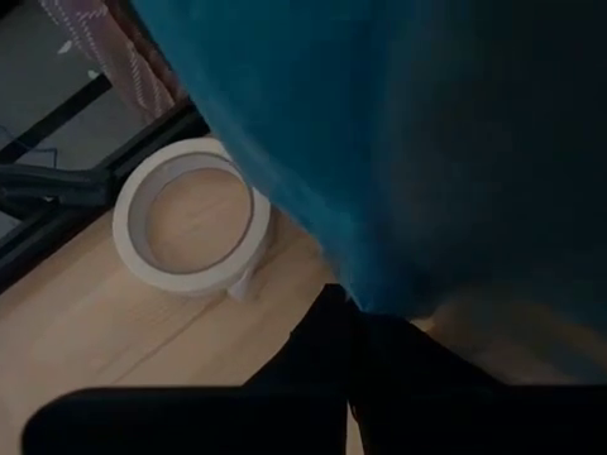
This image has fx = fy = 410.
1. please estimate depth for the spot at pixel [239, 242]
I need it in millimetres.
The depth is 245 millimetres.
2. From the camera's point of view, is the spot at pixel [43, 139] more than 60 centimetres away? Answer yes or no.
yes
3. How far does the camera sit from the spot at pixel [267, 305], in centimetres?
Approximately 24.6 centimetres.
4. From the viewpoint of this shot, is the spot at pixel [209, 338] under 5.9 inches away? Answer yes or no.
no
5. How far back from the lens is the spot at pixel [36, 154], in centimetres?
Roughly 126.0 centimetres.
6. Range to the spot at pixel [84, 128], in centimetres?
Roughly 126.8 centimetres from the viewpoint.
